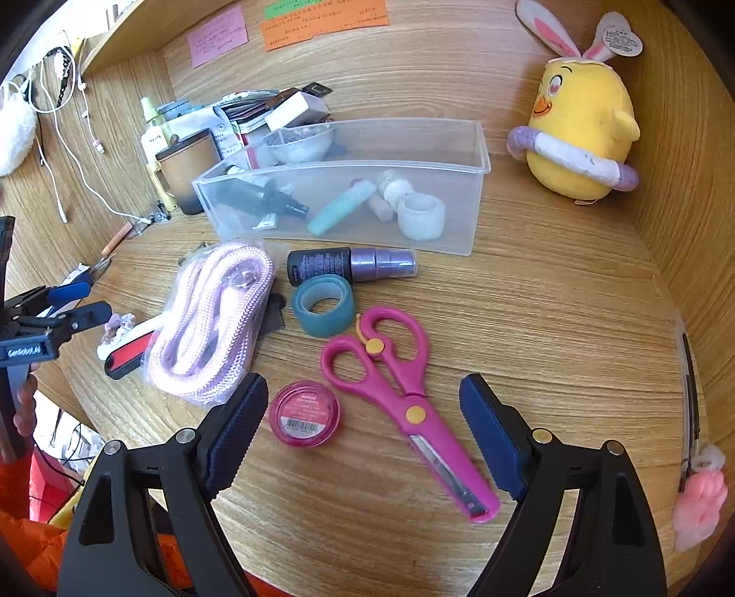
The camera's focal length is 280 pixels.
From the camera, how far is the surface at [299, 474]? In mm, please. about 118 millimetres
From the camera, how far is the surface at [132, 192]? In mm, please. about 386 millimetres
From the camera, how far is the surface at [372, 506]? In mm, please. about 104 millimetres
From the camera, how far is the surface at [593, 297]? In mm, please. about 159 millimetres
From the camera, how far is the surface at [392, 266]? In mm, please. about 189 millimetres
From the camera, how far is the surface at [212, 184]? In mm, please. about 220 millimetres
